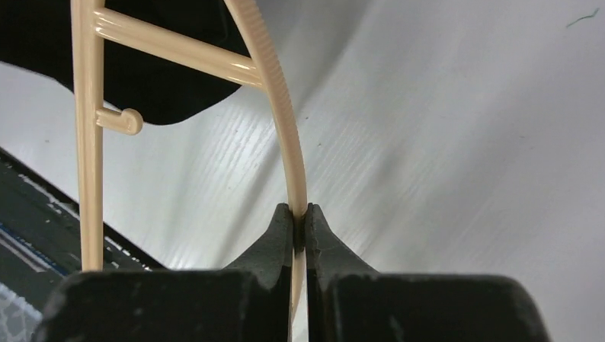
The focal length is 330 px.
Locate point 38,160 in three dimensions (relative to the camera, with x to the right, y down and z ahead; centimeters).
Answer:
(-23.4, -0.9, 29.0)

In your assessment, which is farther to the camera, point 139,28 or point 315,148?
point 315,148

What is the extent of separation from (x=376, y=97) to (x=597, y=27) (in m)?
0.127

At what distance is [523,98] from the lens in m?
0.200

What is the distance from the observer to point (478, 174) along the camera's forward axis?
8.38 inches

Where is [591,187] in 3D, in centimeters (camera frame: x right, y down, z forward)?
(17.8, 1.0, 20.0)

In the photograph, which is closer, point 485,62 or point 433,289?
point 433,289

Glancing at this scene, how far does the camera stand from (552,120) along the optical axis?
0.199 meters

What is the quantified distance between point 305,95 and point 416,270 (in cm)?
14.6

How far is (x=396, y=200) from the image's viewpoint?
0.227 m

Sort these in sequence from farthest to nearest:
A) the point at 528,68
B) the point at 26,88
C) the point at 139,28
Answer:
the point at 26,88 → the point at 528,68 → the point at 139,28

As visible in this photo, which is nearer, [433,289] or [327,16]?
[433,289]

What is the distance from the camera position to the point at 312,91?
0.227m

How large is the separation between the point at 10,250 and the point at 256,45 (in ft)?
1.164

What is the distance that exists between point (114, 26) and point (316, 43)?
14.1 cm

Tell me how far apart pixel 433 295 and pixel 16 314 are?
1.423ft

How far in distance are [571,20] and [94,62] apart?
0.799 ft

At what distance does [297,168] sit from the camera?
11.9 cm

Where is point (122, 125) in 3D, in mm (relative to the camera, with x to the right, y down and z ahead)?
(-66, -17, 121)

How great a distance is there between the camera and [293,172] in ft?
0.391

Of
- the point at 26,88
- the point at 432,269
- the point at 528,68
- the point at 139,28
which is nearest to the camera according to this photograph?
the point at 139,28

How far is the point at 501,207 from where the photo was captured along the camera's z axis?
0.213 metres

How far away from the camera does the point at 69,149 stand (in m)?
0.281
